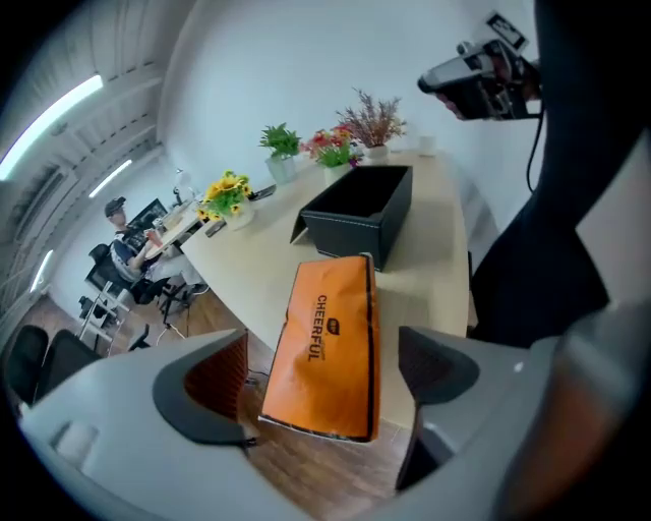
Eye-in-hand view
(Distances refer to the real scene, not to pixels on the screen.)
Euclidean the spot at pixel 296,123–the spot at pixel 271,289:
1279 millimetres
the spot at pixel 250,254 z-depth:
345 millimetres
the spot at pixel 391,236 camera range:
213 millimetres
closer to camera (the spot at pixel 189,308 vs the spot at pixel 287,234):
the spot at pixel 287,234
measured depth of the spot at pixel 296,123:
937 millimetres
